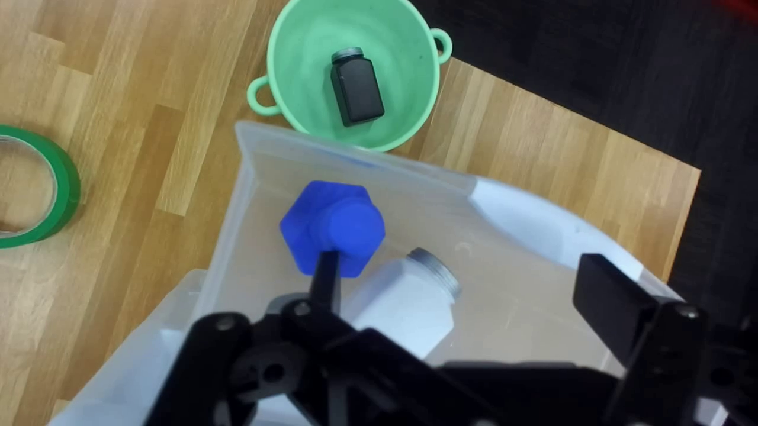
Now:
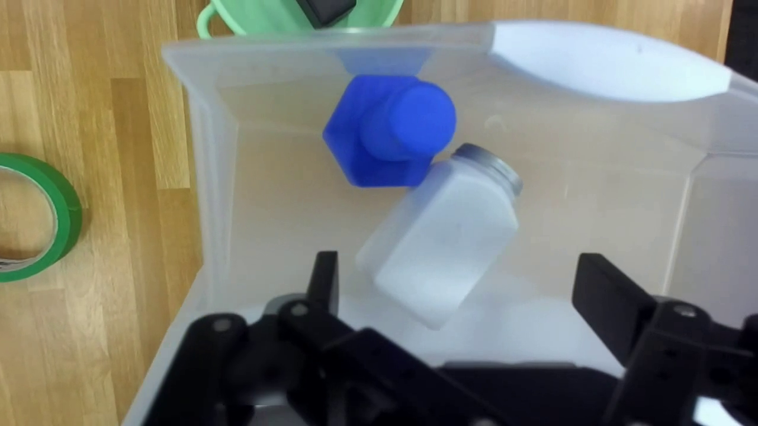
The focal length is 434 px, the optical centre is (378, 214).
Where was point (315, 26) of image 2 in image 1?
[344, 122]
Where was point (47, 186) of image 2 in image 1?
[59, 173]
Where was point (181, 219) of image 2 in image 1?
[164, 242]
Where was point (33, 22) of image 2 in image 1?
[112, 39]
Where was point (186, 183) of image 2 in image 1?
[182, 211]
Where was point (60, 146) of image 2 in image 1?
[86, 143]
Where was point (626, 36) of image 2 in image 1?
[570, 219]
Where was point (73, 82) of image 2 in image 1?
[122, 96]
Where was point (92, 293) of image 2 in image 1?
[50, 283]
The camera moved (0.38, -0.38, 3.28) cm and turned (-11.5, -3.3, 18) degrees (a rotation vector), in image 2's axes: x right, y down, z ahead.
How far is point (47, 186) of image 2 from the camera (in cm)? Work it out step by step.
Match in image 1: (59, 173)
Lens distortion: small
With the camera's turn undone = (59, 173) rotated by (11.5, 3.3, -18) degrees = (81, 184)
Shift in x = 81 − 47 = 34 px
Pixels from centre = 81 − 378 = -297 px
Depth = (focal length × move right − pixels from centre × move ahead) ÷ shift = (434 × 0.38 − (-297) × 3.28) ÷ 34 = (164.92 − (-974.16)) ÷ 34 = 1139.08 ÷ 34 = 33.5 cm
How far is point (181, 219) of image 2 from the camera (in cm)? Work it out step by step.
Match in image 1: (164, 242)
Lens distortion: small
With the camera's turn undone = (164, 242) rotated by (11.5, 3.3, -18) degrees = (200, 216)
Shift in x = 200 − 181 = 19 px
Pixels from centre = 200 − 378 = -178 px
Depth = (focal length × move right − pixels from centre × move ahead) ÷ shift = (434 × 0.38 − (-178) × 3.28) ÷ 19 = (164.92 − (-583.84)) ÷ 19 = 748.76 ÷ 19 = 39.4 cm
